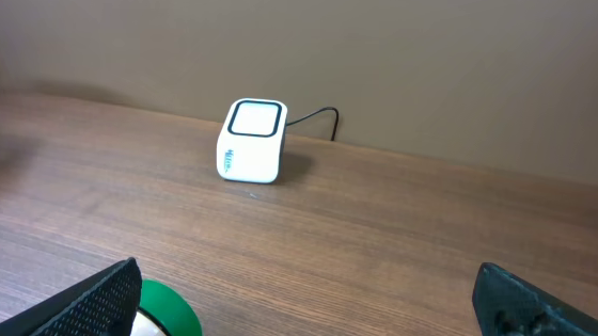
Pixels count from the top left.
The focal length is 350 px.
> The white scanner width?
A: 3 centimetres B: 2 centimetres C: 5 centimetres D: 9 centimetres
D
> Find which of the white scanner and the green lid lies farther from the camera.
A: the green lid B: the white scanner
B
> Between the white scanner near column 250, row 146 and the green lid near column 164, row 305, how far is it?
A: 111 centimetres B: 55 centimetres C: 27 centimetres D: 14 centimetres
C
